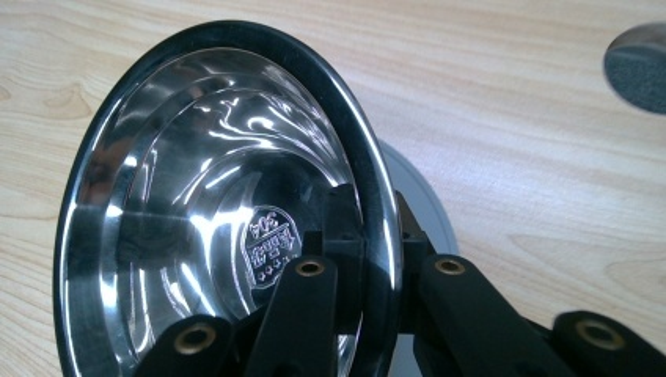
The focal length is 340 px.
From where this photo was taken, how far away is the grey mat @ <431, 206>?
~16.0 cm.
Depth estimate for the point at <550, 175>, please.
~15.8 cm.
Checking: how far is the point at <66, 106> from the point at <76, 22>?
~6.4 cm.
What distance is the point at <66, 106> from the camera at?
~21.7 cm.
distance the grey mat @ <431, 206> and the point at <503, 128>
~5.4 cm.
Estimate the distance that separates the point at <563, 80> and the point at <453, 206>.
~8.5 cm.
how far away is the point at <503, 128> from the camera in this shot
~16.7 cm.
